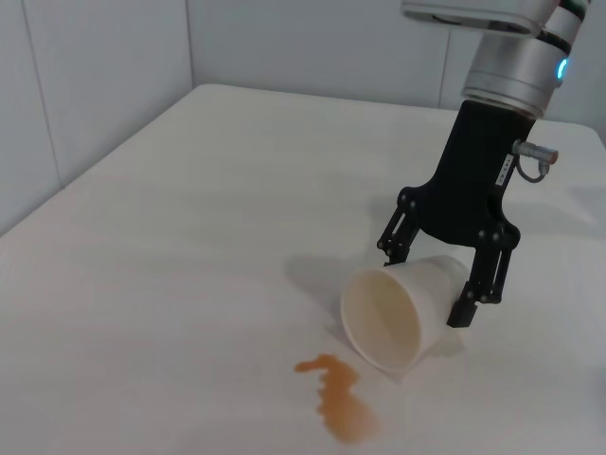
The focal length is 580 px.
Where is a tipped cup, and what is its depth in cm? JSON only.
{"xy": [393, 316], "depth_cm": 41.3}
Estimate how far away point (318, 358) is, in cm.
41.0
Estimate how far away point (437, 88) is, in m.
0.86
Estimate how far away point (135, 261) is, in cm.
50.1
